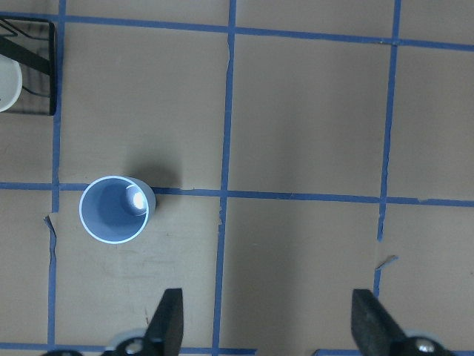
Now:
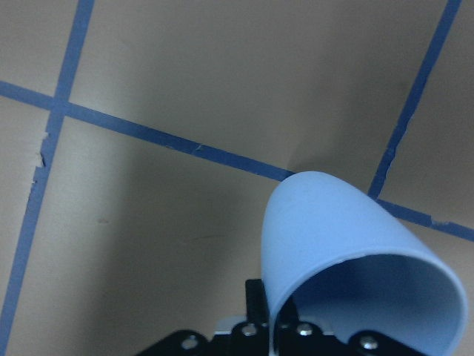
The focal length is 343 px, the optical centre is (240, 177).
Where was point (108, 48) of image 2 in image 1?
[241, 161]
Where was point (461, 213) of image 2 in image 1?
[431, 192]
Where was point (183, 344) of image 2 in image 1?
on the gripper
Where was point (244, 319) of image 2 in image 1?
on the gripper
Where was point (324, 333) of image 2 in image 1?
on the gripper
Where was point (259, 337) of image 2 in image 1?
on the gripper
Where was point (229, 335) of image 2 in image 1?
on the gripper
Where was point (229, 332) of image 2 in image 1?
on the gripper
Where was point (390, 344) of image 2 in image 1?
on the gripper
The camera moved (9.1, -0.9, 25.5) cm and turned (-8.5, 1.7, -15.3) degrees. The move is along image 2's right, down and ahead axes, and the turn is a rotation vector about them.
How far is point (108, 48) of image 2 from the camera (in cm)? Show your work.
In image 1: (241, 161)
Lens distortion: small
With the camera's turn undone = (241, 161) rotated by (8.5, -1.7, 15.3) degrees = (242, 109)
Parallax in x = 242 - 108 = 134 px
Pixels from centre = 242 - 240 = 2 px
Depth = (focal length * move right - pixels from centre * move ahead) / parallax = (343 * 9.1 - 2 * 25.5) / 134 = (3121.3 - 51) / 134 = 3070.3 / 134 = 22.9 cm
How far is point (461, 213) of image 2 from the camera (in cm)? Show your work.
In image 1: (431, 192)
Lens distortion: small
With the camera's turn undone = (431, 192) rotated by (8.5, -1.7, 15.3) degrees = (413, 189)
Parallax in x = 413 - 461 = -48 px
Pixels from centre = 413 - 240 = 173 px
Depth = (focal length * move right - pixels from centre * move ahead) / parallax = (343 * 9.1 - 173 * 25.5) / (-48) = (3121.3 - 4411.5) / (-48) = -1290.2 / (-48) = 26.9 cm
